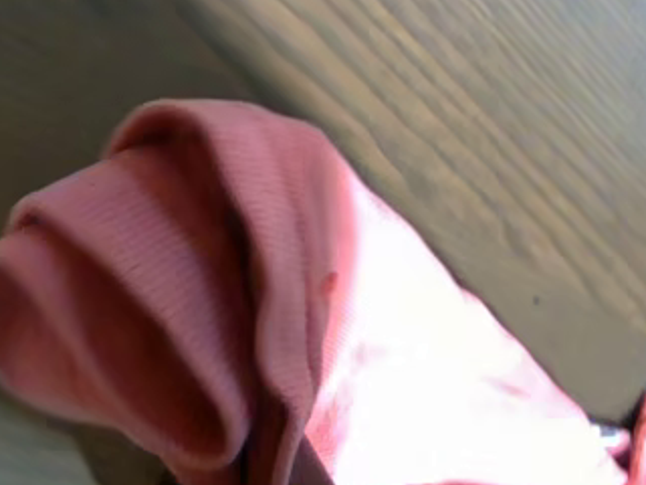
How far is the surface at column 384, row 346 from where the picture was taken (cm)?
around 28.2 centimeters
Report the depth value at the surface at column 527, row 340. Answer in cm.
around 38.1 centimeters
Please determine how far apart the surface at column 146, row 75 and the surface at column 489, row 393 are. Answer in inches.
around 8.9 inches
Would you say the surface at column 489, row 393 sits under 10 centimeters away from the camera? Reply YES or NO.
NO
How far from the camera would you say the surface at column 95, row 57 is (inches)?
around 7.8 inches
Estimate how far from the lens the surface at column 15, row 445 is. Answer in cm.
around 19.5 centimeters
